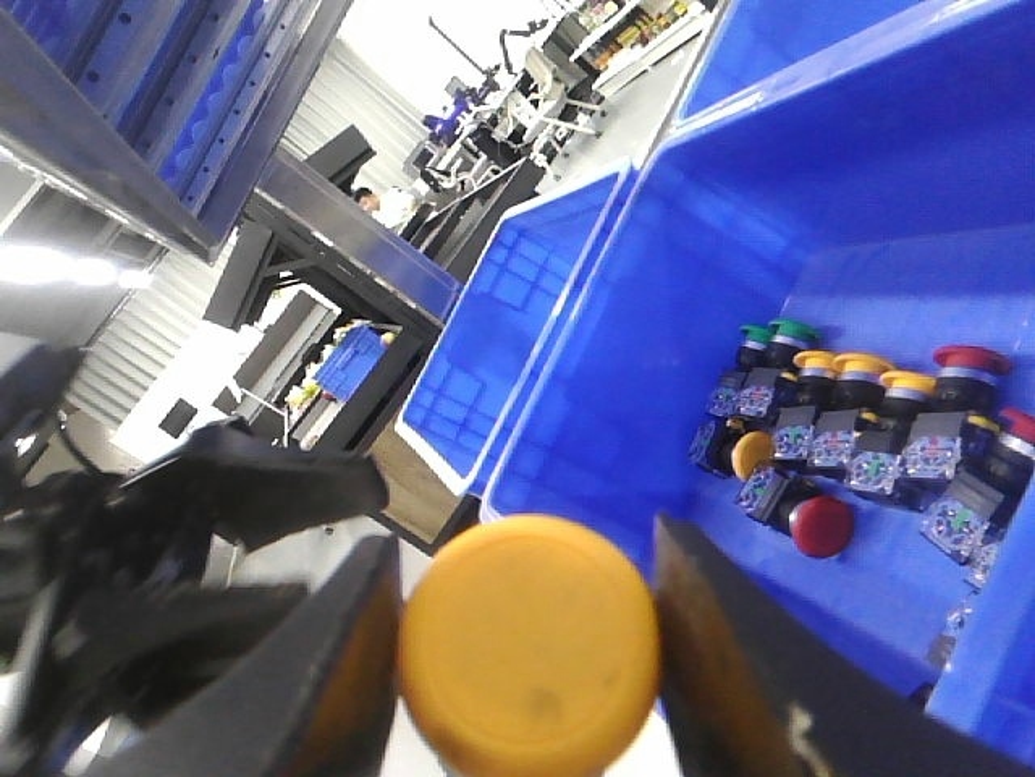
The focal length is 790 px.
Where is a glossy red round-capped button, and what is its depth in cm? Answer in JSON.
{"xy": [820, 522], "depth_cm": 48.1}
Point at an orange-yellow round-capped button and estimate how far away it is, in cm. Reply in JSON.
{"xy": [752, 449], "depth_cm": 55.7}
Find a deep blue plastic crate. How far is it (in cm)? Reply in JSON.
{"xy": [464, 403], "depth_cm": 106.1}
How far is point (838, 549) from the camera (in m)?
0.483
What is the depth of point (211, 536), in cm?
29.8
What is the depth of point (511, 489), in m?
0.597
